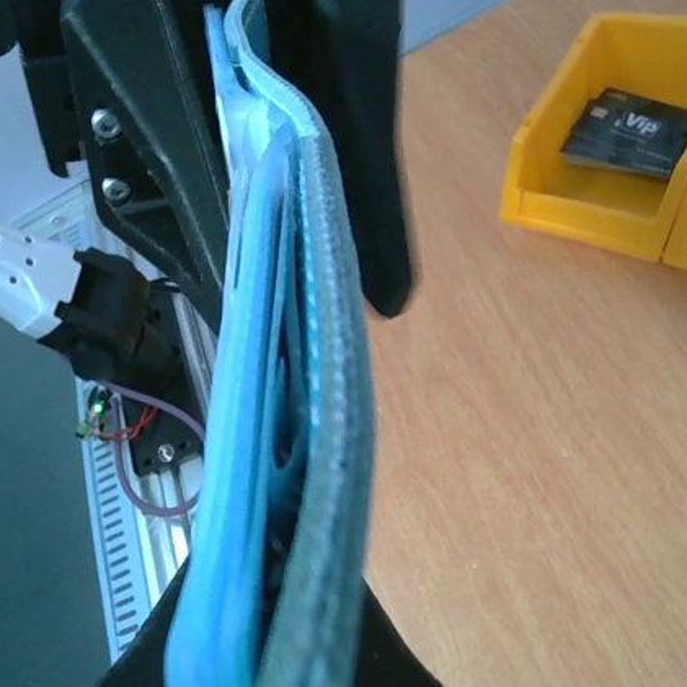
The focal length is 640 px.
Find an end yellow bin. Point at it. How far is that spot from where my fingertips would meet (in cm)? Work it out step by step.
Where the fingertips would meet: pixel (267, 562), depth: about 9.5 cm
End yellow bin: pixel (682, 61), depth: about 48.5 cm
Ahead = object depth - fingertip depth = 48.5 - 9.5 = 39.0 cm
Right of the fingertips: about 32.0 cm
Down from the fingertips: about -24.3 cm
Distance = sqrt(ahead^2 + right^2 + down^2) = sqrt(39.0^2 + 32.0^2 + (-24.3)^2) = 56.0 cm
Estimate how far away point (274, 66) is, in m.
0.160
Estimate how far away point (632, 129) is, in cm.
50.1
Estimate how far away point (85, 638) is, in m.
0.507
